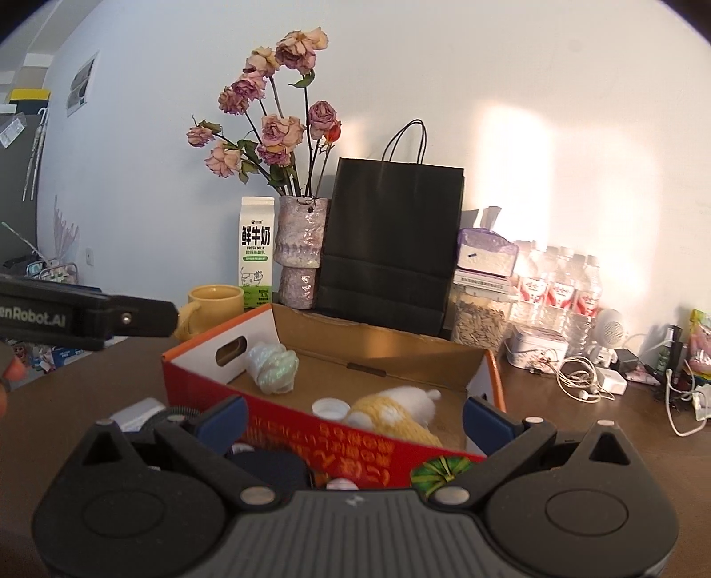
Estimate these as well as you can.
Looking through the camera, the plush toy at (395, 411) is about 0.285 m away.
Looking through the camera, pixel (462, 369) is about 0.431 m away.
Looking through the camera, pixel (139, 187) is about 0.958 m away.
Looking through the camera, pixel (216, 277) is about 0.911 m away.
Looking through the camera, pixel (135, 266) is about 1.063 m away.
